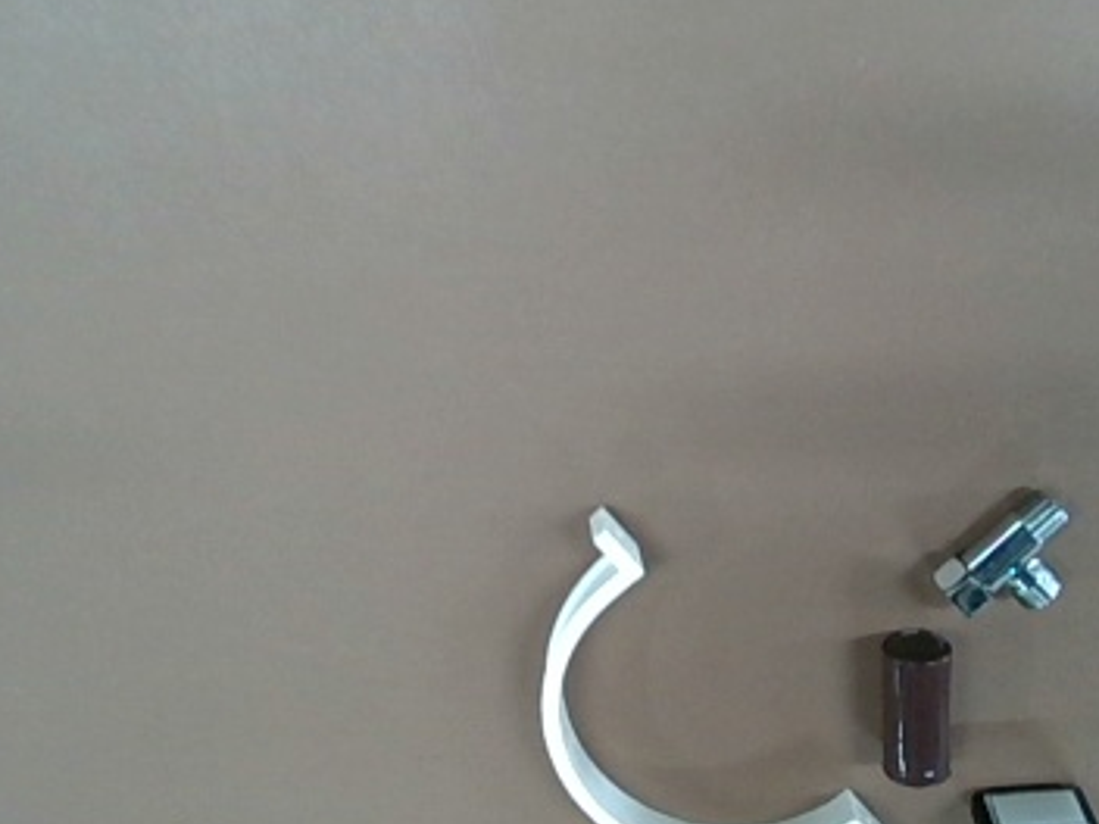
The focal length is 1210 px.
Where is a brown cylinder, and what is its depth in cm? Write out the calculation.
Pixel: (919, 716)
Edge pixels: (916, 632), (916, 788)
Apparent size = 788 - 632 = 156 px
Physical size ≈ 6.7 cm
Distance from the camera = focal length × physical size / apparent size = 1210 × 6.7 / 156 = 52.0 cm
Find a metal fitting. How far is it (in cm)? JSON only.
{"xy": [1013, 554], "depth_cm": 49.1}
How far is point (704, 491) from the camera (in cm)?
50.1
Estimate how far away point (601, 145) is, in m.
0.457
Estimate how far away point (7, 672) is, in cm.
51.8
